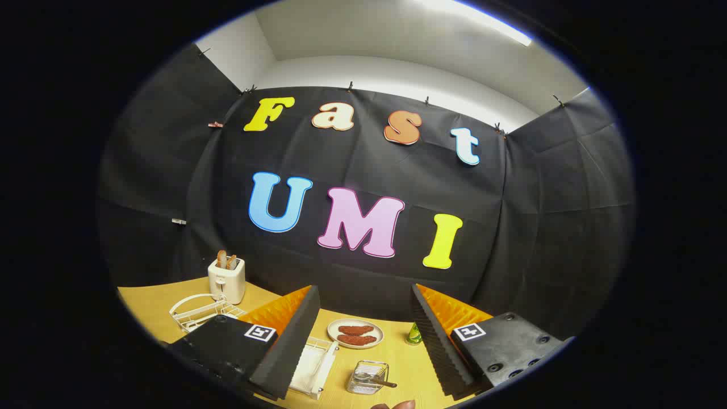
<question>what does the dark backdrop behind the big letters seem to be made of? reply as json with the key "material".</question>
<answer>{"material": "fabric"}</answer>
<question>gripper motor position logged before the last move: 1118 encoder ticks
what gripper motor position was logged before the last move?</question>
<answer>1118 encoder ticks</answer>
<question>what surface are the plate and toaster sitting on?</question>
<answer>a light wood-coloured table</answer>
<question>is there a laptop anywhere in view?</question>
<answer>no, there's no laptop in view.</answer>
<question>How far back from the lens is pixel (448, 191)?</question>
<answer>0.848 meters</answer>
